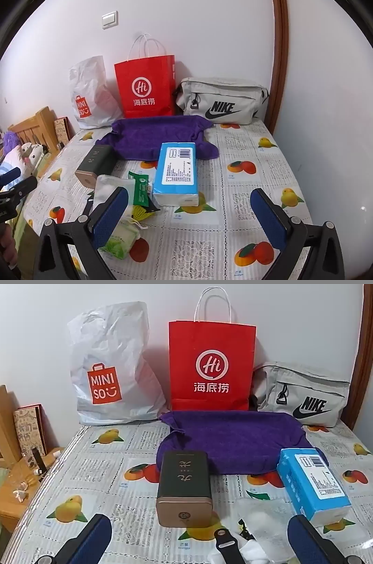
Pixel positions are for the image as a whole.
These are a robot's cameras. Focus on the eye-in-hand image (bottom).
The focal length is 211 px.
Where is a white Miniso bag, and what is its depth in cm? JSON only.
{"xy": [108, 369], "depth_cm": 43.2}
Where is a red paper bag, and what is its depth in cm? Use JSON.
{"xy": [212, 365], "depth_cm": 52.3}
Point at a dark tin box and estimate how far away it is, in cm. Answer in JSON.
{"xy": [185, 489], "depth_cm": 30.1}
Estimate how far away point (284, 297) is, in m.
0.50
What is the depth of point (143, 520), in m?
0.32
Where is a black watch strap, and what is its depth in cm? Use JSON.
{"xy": [231, 561], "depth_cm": 22.6}
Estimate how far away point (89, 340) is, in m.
0.39
